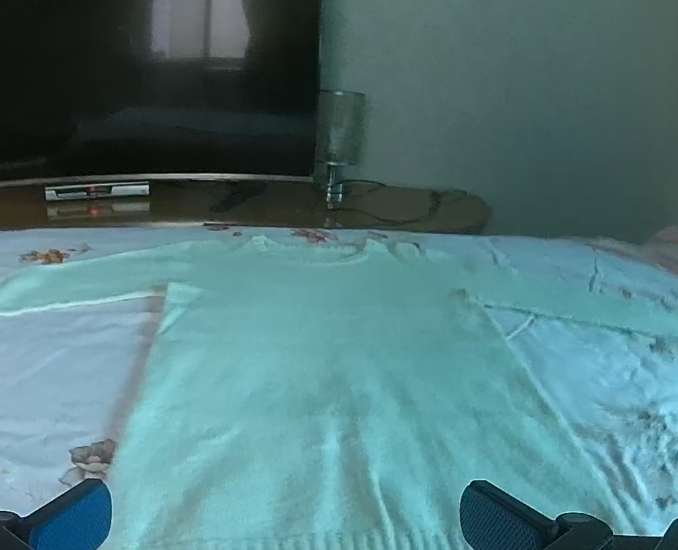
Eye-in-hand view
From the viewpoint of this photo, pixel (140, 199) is 125.2 centimetres away.
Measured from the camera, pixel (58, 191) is 120.4 centimetres away.
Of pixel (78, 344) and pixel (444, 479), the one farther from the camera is pixel (78, 344).
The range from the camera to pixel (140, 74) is 112.4 centimetres.
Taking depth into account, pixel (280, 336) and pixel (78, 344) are 20.1 centimetres apart.
